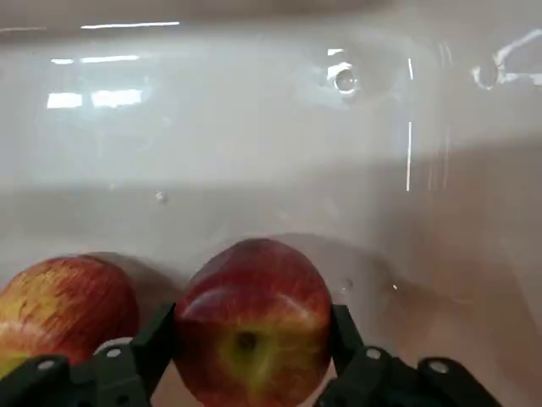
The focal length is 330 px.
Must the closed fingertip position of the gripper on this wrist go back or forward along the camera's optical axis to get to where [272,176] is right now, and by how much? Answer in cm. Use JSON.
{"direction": "forward", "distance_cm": 2.3}

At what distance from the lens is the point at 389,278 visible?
0.624ft

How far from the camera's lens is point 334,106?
171 mm

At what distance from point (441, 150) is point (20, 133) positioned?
0.23 meters

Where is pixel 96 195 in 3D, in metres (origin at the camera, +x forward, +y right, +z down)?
(0.182, -0.097, -0.007)

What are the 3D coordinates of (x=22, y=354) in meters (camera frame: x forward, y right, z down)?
(0.131, -0.100, 0.058)

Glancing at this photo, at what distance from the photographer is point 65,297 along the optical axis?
142 millimetres

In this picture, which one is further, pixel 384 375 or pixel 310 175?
pixel 310 175

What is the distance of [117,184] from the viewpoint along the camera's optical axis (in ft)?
0.59

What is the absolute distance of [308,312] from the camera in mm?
126

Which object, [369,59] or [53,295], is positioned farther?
[369,59]

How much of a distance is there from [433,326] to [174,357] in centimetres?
15.0

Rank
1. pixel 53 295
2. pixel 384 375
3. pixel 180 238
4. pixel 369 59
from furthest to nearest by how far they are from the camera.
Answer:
pixel 180 238 > pixel 369 59 > pixel 53 295 > pixel 384 375

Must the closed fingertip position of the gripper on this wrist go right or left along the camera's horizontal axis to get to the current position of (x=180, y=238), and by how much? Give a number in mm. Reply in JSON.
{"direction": "left", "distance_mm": 44}

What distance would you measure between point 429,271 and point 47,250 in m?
0.22

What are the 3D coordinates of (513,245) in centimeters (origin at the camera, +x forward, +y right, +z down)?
(18.4, 13.7, 2.1)

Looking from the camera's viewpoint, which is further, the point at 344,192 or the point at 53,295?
the point at 344,192

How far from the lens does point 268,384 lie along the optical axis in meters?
0.13

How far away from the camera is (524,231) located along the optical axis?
18.2cm

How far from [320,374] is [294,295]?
0.03 meters

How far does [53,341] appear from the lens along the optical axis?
0.13 m

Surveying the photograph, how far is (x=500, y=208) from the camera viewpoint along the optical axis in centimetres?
18.0

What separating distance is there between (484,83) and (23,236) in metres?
0.27

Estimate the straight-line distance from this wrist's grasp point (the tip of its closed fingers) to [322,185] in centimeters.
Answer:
7.6

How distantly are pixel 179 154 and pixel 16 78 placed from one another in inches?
3.59

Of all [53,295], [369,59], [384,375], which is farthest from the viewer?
[369,59]

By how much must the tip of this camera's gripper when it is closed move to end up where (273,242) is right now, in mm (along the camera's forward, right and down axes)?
(22, 9, -32)
